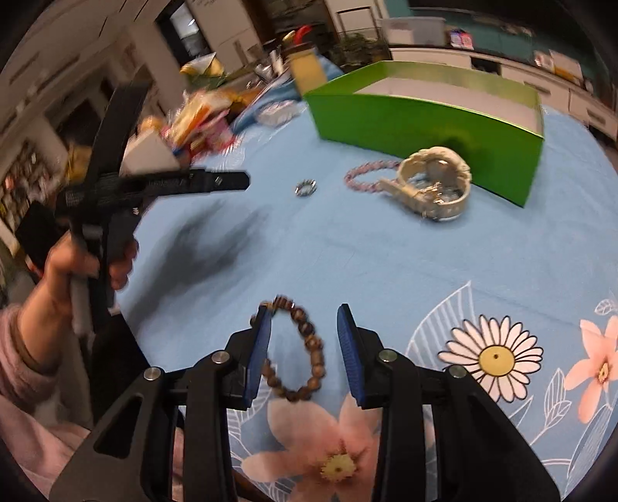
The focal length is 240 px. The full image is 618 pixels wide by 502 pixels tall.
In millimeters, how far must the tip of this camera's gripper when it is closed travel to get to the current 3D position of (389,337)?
52

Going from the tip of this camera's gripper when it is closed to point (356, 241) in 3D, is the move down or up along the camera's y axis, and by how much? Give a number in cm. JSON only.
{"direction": "up", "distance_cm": 4.4}

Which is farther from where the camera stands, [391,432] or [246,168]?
[246,168]

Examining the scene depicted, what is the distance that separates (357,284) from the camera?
0.528 feet

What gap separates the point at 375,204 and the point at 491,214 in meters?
0.107

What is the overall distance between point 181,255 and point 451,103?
0.452 meters

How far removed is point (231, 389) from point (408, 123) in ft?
0.784

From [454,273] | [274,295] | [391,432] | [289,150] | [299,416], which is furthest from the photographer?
[289,150]

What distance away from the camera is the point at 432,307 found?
5.21 inches

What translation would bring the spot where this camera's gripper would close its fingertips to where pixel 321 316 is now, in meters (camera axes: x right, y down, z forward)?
(0.010, 0.007, 0.026)

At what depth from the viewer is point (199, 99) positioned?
35.4cm

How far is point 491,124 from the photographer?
121 millimetres

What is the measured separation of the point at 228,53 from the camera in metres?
2.069

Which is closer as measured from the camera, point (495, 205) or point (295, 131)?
point (495, 205)

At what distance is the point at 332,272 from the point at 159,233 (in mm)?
274

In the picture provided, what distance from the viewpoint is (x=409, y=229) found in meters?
0.174

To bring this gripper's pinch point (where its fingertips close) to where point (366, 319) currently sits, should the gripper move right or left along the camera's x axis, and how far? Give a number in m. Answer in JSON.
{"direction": "right", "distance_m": 0.038}

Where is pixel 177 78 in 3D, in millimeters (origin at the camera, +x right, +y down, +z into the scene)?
(-2037, -2731, 2607)

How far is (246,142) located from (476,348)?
1.445 feet

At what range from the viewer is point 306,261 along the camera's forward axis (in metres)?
0.187

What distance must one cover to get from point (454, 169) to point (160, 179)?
0.222 meters

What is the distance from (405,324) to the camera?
133mm

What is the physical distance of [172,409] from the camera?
6.2 centimetres

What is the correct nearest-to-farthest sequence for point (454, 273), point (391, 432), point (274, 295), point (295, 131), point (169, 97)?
point (391, 432) → point (454, 273) → point (274, 295) → point (295, 131) → point (169, 97)

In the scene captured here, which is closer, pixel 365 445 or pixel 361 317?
pixel 365 445

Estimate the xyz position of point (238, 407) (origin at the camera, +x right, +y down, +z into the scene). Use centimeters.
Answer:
(-2.3, 5.2, 6.5)

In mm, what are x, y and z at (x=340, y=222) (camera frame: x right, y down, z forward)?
(29, -24, 201)
